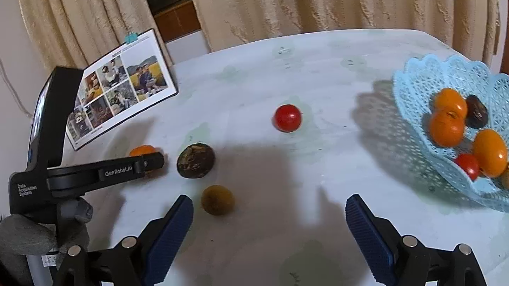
From the image, the width of the red tomato at [288, 115] is estimated at 3 cm.
The dark brown fruit at [196, 161] has a depth from the camera of 20 cm.
The distance between the lens and the red tomato at [288, 115] is 22 cm.
